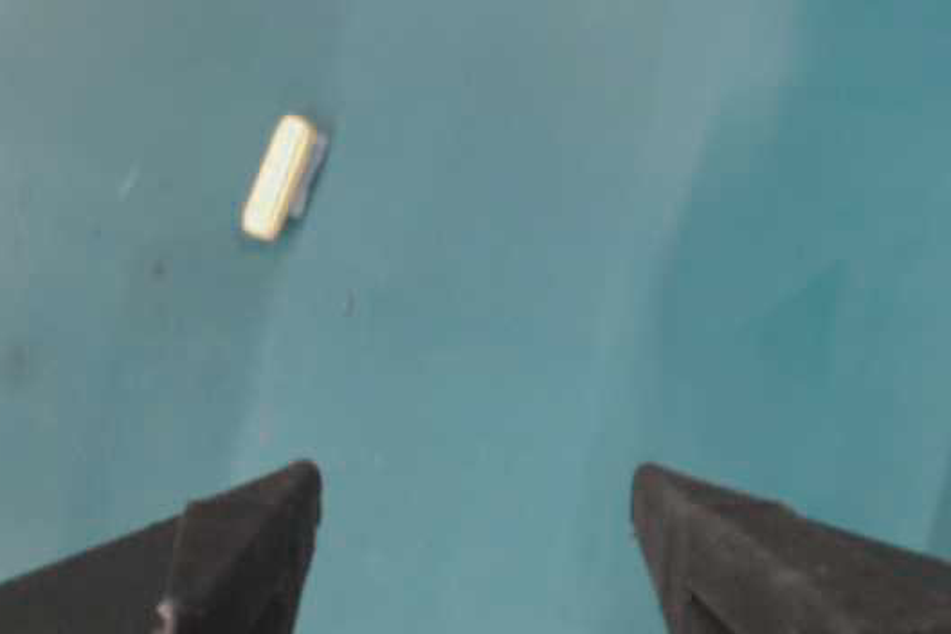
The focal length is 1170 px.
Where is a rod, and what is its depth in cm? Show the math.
Position in the image: (283, 175)
Opposite edges: (261, 240), (309, 118)
Size in the image = √((309 − 261)² + (240 − 118)²) = 131 px
True size ≈ 2.8 cm
Distance = focal length × true size ÷ size in the image = 1170 × 2.8 ÷ 131 = 25.0 cm
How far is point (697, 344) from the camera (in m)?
0.252
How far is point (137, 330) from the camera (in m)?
0.245
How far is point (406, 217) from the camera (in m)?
0.250
